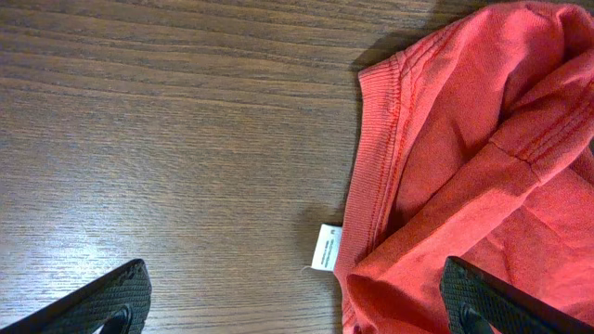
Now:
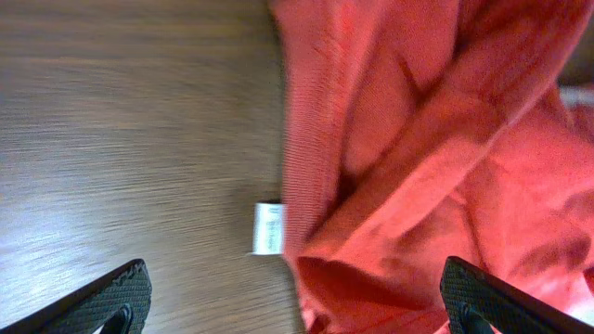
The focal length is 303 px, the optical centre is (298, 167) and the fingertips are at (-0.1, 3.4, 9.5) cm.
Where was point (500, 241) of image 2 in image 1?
[537, 292]
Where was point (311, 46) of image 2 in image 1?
[382, 107]
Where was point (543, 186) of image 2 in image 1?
[579, 242]
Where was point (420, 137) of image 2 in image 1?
[465, 185]
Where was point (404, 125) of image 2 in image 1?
[452, 174]
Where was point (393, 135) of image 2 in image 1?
[442, 182]
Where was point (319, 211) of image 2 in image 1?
[371, 237]
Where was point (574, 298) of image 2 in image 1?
out of view
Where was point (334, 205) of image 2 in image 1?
[385, 233]
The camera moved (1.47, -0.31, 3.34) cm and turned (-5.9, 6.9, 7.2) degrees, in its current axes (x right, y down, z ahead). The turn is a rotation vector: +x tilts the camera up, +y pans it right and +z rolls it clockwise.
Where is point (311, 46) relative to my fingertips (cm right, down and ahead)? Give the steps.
Match in image 1: (382, 107)
Lens distortion: small
Without the rotation = (382, 107) rotated by (5.9, -6.9, -7.2) degrees = (336, 68)
Shift in x = 336 - 311 = 25 px
Pixels from centre = 336 - 298 = 38 px
Depth = (focal length · move right - pixels from centre · move ahead) / shift = (303 · 1.47 - 38 · 3.34) / 25 = (445.41 - 126.92) / 25 = 318.49 / 25 = 12.7 cm
Right of the camera = (x - centre x) · depth / focal length = (311 - 298) · 12.7 / 303 = 0.5 cm
Down from the camera = (y - centre y) · depth / focal length = (46 - 167) · 12.7 / 303 = -5.1 cm
Offset = (right, down, depth) - fingertips = (0.5, -5.1, 12.7) - (-0.1, 3.4, 9.5) = (0.6, -8.5, 3.2) cm
Between the fingers? no
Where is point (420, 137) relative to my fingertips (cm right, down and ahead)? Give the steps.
Match in image 1: (465, 185)
Lens distortion: small
Without the rotation = (465, 185) rotated by (5.9, -6.9, -7.2) degrees = (420, 136)
Shift in y = 136 - 137 = -1 px, too small to triangulate
Depth ≈ 13.1 cm
Right of the camera = (x - centre x) · depth / focal length = (420 - 298) · 13.1 / 303 = 5.3 cm
Down from the camera = (y - centre y) · depth / focal length = (137 - 167) · 13.1 / 303 = -1.3 cm
Offset = (right, down, depth) - fingertips = (5.3, -1.3, 13.1) - (-0.1, 3.4, 9.5) = (5.4, -4.7, 3.6) cm
Between the fingers? no
